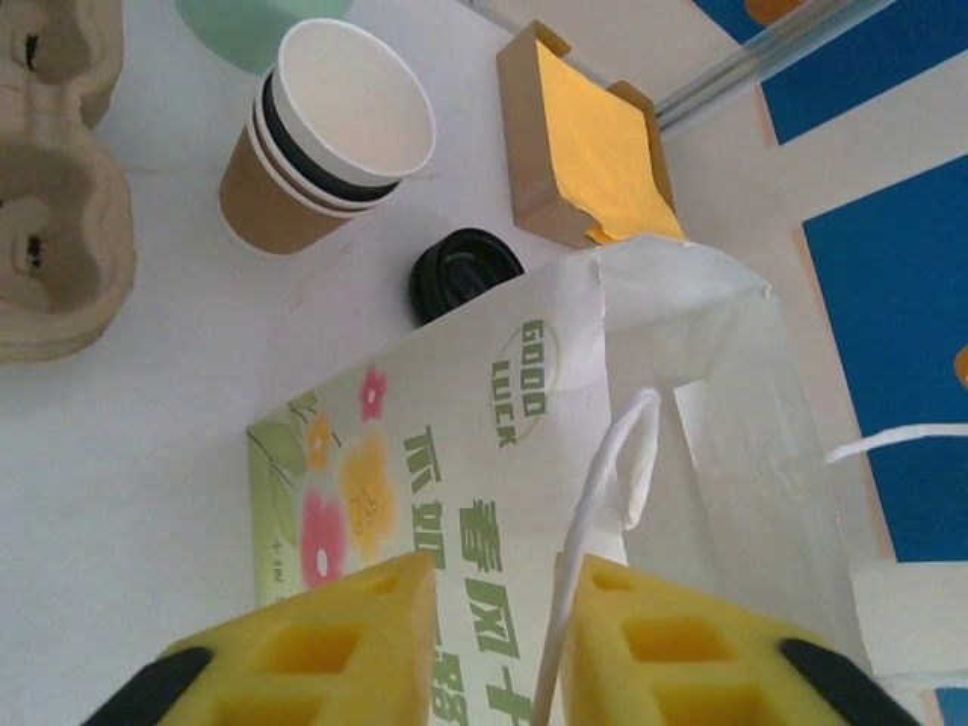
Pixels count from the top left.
Q1. how far left-right is the loose black lid relative to the hand
A1. From here, 1.8 cm to the left.

Q2. How much further along its pointing direction must the tool tip go to reach the level of the loose black lid?
A2. Something like 37.0 cm.

